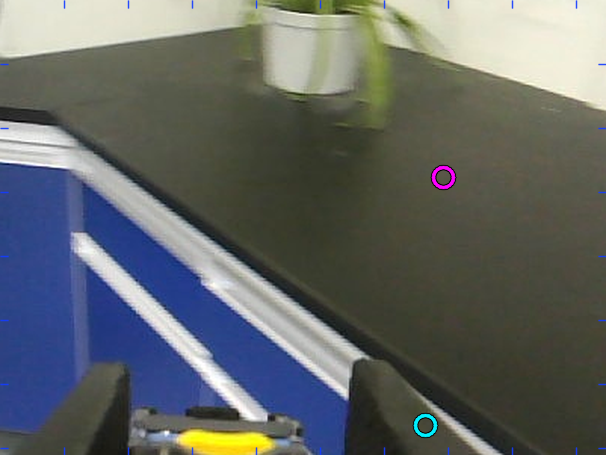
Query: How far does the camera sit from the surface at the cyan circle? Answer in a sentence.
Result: The scene depth at the surface at the cyan circle is 9.7 centimetres.
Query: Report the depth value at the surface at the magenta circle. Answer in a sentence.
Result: The distance between the lens and the surface at the magenta circle is 96.0 centimetres.
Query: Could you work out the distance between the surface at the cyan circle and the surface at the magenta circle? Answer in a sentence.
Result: Going straight from the surface at the cyan circle to the surface at the magenta circle covers 88.3 centimetres.
